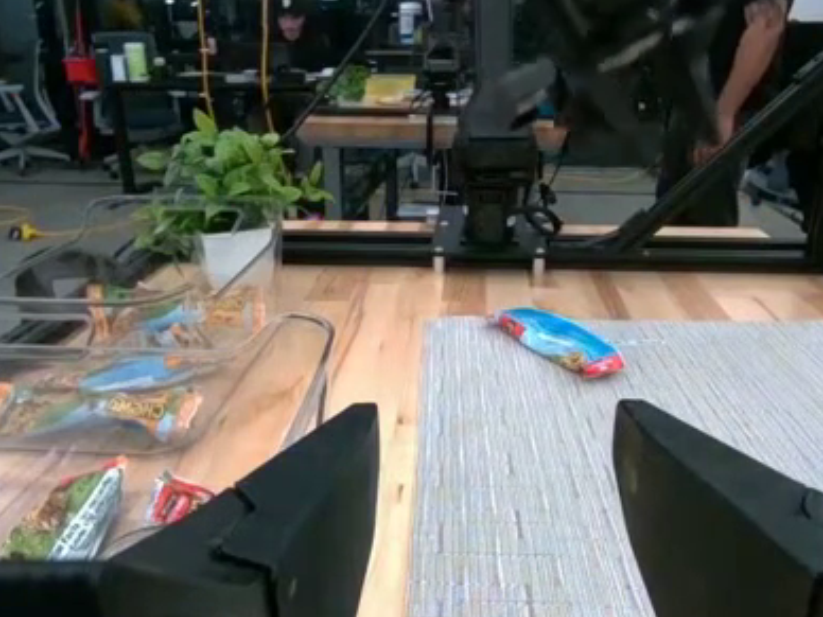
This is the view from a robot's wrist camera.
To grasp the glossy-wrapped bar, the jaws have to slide right.
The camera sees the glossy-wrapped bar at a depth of 21.4 inches.
